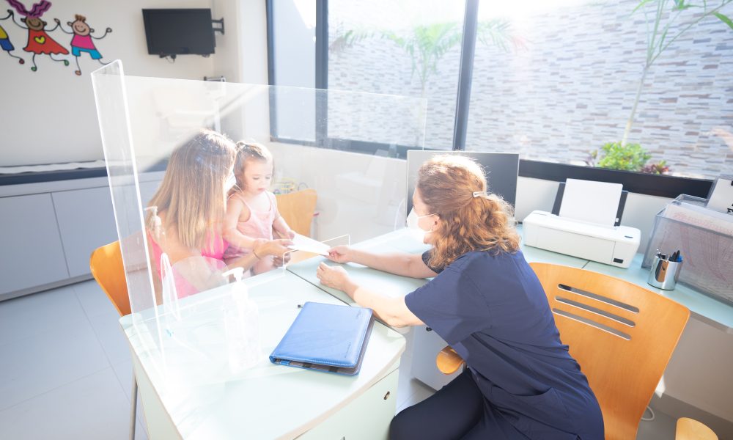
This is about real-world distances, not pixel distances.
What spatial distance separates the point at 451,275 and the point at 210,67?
12.0 ft

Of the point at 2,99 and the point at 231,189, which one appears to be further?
the point at 2,99

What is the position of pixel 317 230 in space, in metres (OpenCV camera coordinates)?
(-0.21, 0.05, 1.57)

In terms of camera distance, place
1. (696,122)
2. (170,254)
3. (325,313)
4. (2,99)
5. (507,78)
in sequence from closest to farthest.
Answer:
(170,254) → (325,313) → (696,122) → (507,78) → (2,99)

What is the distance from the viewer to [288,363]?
89 centimetres

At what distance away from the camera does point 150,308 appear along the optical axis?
0.93 meters

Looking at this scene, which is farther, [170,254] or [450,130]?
[450,130]

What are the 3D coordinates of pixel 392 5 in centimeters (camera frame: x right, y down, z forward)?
(19, -159, 265)

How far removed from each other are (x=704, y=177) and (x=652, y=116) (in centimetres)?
37

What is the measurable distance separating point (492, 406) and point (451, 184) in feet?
2.31

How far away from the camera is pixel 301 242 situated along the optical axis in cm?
143

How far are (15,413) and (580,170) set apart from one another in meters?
3.04

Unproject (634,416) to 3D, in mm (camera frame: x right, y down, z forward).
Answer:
(840, 615, 1117)

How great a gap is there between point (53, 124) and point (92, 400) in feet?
8.03

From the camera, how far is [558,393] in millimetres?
994

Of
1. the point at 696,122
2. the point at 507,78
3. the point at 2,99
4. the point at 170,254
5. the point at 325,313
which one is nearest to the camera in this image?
the point at 170,254

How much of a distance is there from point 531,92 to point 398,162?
92 centimetres

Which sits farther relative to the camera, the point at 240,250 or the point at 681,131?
the point at 681,131

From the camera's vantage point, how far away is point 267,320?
107 cm

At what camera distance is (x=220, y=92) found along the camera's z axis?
3.20 ft

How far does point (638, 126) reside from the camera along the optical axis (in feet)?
5.95

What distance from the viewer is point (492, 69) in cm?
226

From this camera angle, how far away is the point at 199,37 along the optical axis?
3.24m
